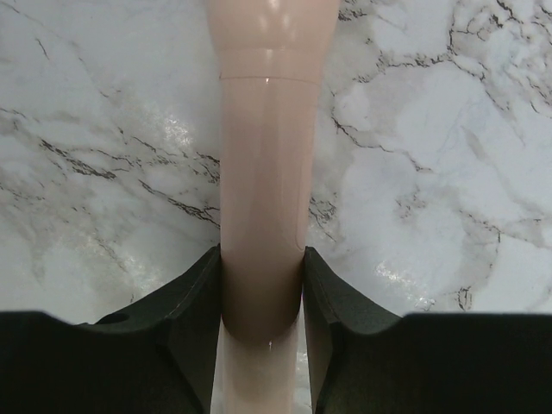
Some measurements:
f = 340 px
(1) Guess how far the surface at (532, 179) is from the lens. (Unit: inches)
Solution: Roughly 6.6 in from the viewpoint.
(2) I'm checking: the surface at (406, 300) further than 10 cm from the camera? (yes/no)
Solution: Yes.
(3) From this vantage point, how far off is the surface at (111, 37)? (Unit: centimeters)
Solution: Roughly 13.0 cm.
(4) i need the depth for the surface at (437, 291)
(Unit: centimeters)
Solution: Around 17.3 cm.
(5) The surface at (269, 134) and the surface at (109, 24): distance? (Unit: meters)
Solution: ~0.082 m
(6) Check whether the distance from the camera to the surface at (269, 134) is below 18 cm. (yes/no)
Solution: Yes.
